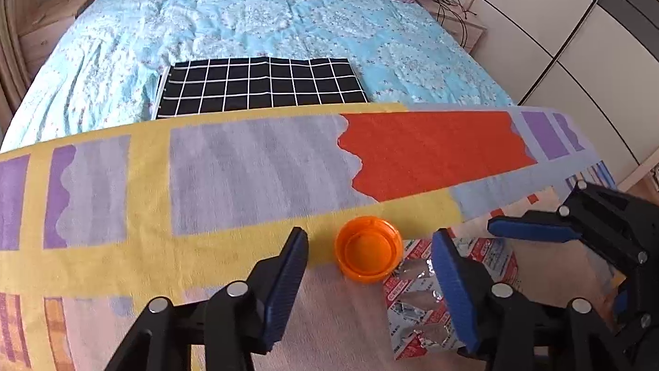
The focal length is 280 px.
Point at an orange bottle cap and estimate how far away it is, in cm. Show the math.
Location: (368, 248)
Edge pixels: (333, 250), (404, 250)
Size in pixels = 404 - 333 = 71 px
Real size ≈ 3.2 cm
Distance = focal length * real size / size in pixels = 280 * 3.2 / 71 = 12.6 cm
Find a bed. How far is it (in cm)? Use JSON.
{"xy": [251, 11], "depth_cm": 72.9}
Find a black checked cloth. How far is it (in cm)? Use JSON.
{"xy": [260, 85], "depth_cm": 53.6}
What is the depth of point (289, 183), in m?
0.140
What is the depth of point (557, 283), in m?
0.161
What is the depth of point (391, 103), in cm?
20.2
